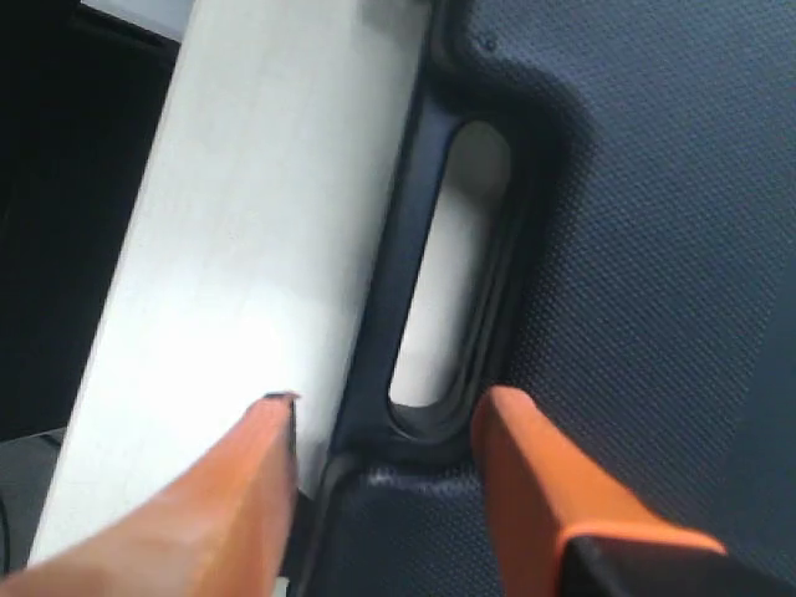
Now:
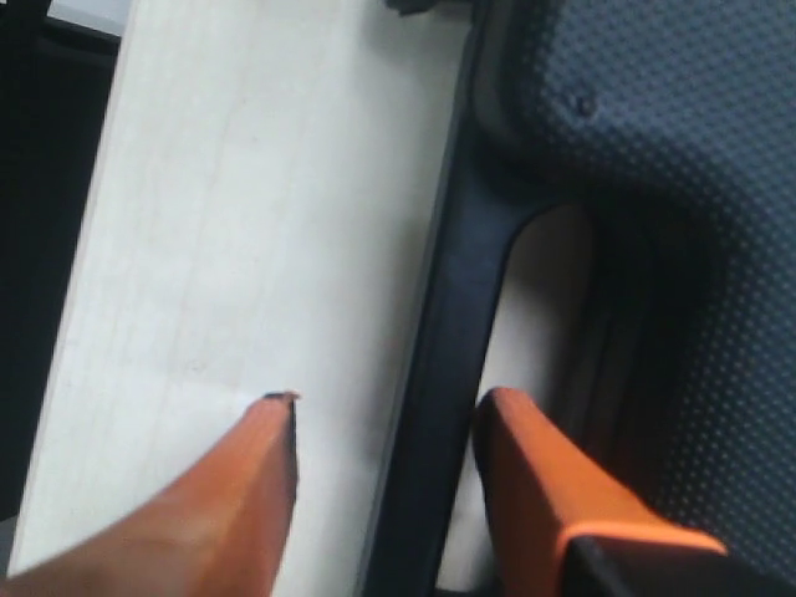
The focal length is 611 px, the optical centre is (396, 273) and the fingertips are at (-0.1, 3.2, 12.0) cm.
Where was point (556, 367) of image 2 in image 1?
[480, 259]
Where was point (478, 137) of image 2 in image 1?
[431, 68]
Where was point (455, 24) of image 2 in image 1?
[421, 6]
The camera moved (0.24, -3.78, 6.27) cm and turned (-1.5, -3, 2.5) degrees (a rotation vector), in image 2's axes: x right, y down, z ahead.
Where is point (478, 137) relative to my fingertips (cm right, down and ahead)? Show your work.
In image 1: (431, 68)
Lens distortion: small
Corrected for the turn = (431, 68) rotated by (1.5, 3, -2.5) degrees = (454, 47)
Shift in y = 47 - 137 = -90 px
Pixels from centre = 47 - 273 = -226 px
Depth = (focal length * move down - pixels from centre * move ahead) / shift = (611 * (-3.78) - (-226) * 6.27) / (-90) = (-2309.58 - (-1417.02)) / (-90) = -892.56 / (-90) = 9.9 cm
Right of the camera = (x - centre x) * depth / focal length = (478 - 396) * 9.9 / 611 = 1.3 cm
Down from the camera = (y - centre y) * depth / focal length = (137 - 273) * 9.9 / 611 = -2.2 cm
From the fingertips = (right, down, depth) - fingertips = (1.3, -2.2, 9.9) - (-0.1, 3.2, 12.0) = (1.4, -5.4, -2.1) cm
Between the fingers? no
